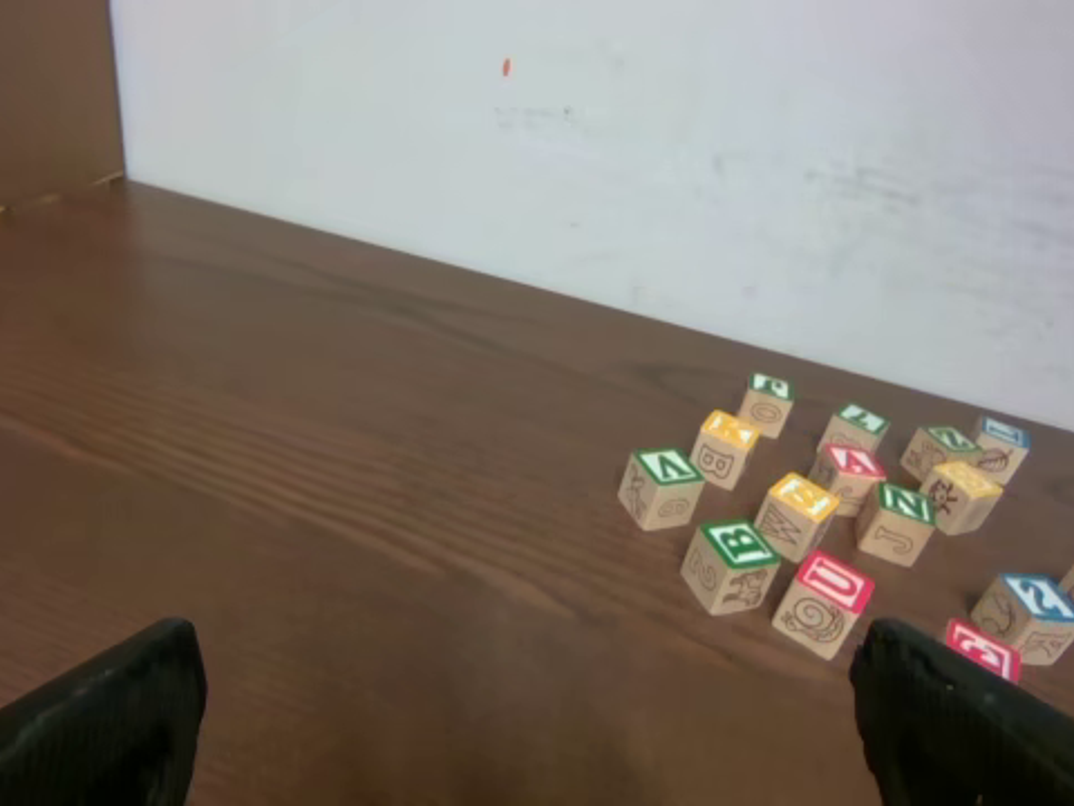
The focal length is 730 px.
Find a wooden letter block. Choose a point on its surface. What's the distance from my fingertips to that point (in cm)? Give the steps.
Where the fingertips would meet: at (514, 661), depth ≈ 9.5 cm
Wooden letter block: at (822, 605), depth ≈ 31.8 cm
Ahead = object depth - fingertip depth = 31.8 - 9.5 = 22.3 cm
Right of the fingertips ≈ 13.3 cm
Down from the fingertips ≈ 5.5 cm
Straight-line distance = √(ahead² + right² + down²) = √(22.3² + 13.3² + 5.5²) = 26.5 cm
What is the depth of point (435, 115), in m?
0.59
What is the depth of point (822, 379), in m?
0.57
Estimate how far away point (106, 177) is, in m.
0.68
